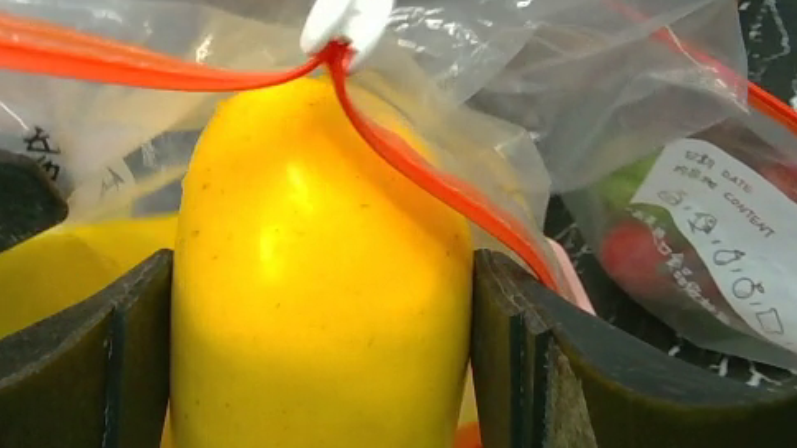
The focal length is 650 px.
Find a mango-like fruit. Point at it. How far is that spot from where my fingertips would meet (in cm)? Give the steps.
Where the fingertips would meet: at (331, 263), depth ≈ 14.9 cm
Mango-like fruit: at (323, 290), depth ≈ 11.3 cm
Forward = object depth − fingertip depth = 11.3 − 14.9 = -3.6 cm
Right of the fingertips ≈ 0.1 cm
Down from the fingertips ≈ 0.1 cm
Straight-line distance = √(forward² + right² + down²) = √((-3.6)² + 0.1² + 0.1²) = 3.6 cm
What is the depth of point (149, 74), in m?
0.105
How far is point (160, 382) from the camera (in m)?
0.127
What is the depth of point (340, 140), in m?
0.119
